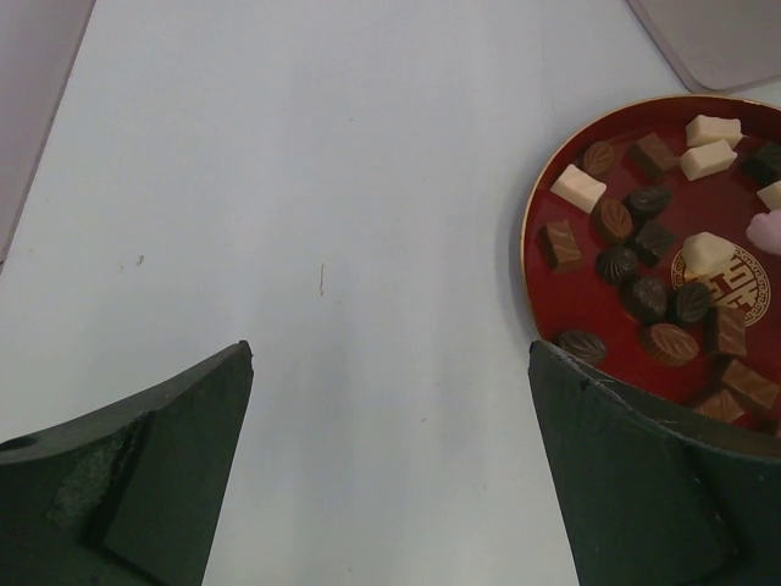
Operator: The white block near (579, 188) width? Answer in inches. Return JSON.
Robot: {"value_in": 0.9}
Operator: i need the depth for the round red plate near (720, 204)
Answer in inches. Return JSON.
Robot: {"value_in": 14.4}
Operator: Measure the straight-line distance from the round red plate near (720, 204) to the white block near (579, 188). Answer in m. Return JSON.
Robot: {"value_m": 0.115}
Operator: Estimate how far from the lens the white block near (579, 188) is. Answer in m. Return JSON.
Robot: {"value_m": 0.357}
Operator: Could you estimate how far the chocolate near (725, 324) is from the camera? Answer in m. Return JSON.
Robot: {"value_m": 0.316}
